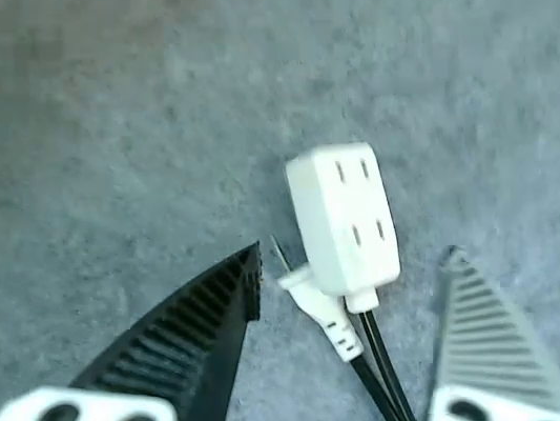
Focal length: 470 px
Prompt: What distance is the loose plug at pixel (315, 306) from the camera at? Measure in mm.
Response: 172 millimeters or so.

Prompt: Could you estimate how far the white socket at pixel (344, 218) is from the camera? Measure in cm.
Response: About 15.1 centimeters.

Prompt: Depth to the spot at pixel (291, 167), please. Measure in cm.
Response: Roughly 16.1 centimeters from the viewpoint.

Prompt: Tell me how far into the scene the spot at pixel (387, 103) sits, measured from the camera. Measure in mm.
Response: 169 millimeters.

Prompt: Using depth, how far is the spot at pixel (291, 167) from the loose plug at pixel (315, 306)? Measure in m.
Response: Roughly 0.051 meters.

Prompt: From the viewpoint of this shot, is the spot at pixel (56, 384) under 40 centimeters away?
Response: yes

